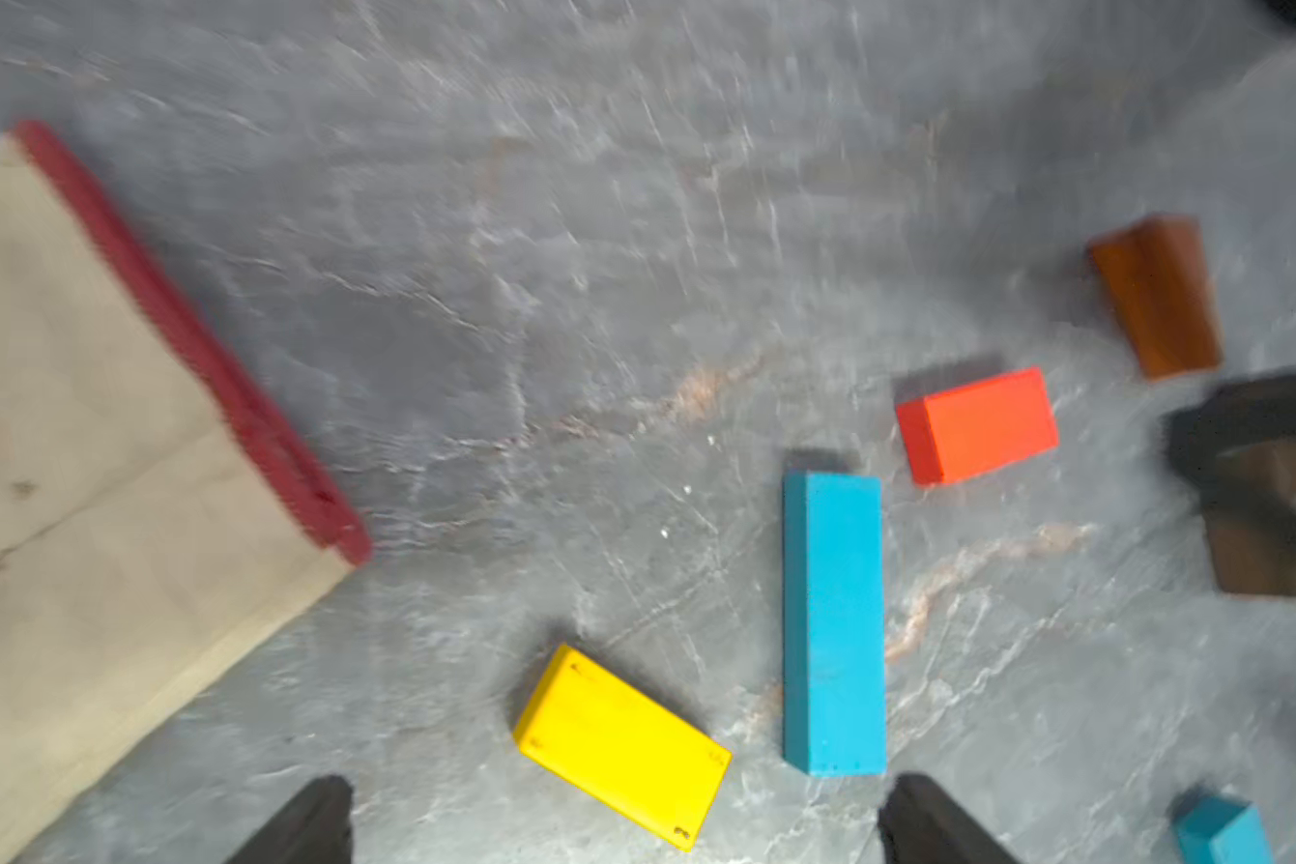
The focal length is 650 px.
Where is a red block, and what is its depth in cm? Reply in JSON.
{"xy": [981, 425], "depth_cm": 23.9}
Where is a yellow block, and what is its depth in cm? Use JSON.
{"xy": [594, 732], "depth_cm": 18.4}
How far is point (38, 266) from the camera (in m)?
0.16
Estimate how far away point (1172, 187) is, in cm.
31.4
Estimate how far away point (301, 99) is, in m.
0.19
